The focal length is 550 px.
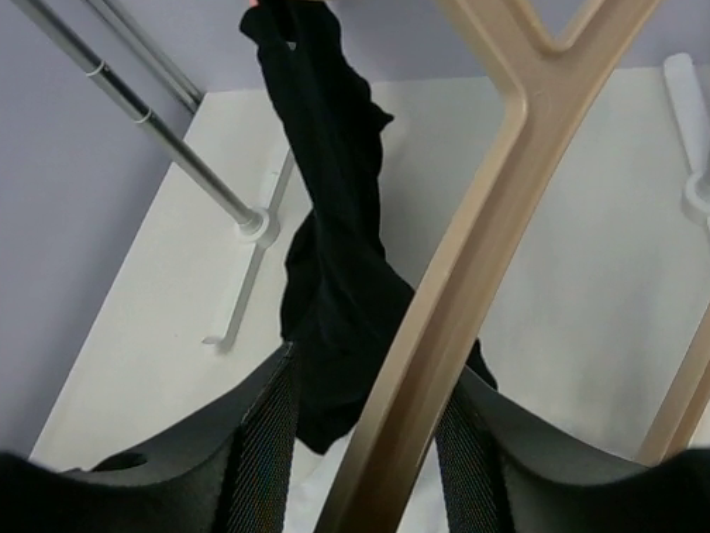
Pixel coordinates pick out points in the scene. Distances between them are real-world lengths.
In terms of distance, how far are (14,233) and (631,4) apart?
2.723 ft

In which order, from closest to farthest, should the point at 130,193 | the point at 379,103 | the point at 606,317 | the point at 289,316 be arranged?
1. the point at 606,317
2. the point at 289,316
3. the point at 379,103
4. the point at 130,193

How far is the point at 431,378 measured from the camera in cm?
10.2

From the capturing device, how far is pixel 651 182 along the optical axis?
1.923 feet

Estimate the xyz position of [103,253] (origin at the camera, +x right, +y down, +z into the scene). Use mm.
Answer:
(-401, -21, 886)

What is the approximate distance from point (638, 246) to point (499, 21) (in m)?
0.526

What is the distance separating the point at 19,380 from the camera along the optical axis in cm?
78.7

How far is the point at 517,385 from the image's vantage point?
54.6 cm

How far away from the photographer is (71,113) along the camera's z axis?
2.681 feet

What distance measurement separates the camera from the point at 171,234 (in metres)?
0.856

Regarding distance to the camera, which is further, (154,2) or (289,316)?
(154,2)

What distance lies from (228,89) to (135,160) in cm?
19.9

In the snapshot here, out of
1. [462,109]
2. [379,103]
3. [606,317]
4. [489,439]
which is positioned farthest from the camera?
[379,103]

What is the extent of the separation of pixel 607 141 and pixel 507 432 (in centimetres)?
62.8

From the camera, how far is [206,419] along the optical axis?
96 mm

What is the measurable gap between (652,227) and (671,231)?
18mm

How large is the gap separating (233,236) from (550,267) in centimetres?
44.1

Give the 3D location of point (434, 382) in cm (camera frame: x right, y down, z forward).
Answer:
(1.6, 2.3, 10.8)

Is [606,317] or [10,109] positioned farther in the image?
[10,109]

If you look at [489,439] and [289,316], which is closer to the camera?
[489,439]

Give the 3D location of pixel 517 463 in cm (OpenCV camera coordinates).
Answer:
(2.2, 2.6, 7.2)

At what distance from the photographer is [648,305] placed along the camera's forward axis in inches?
20.90

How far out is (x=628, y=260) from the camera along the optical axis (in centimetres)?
55.9
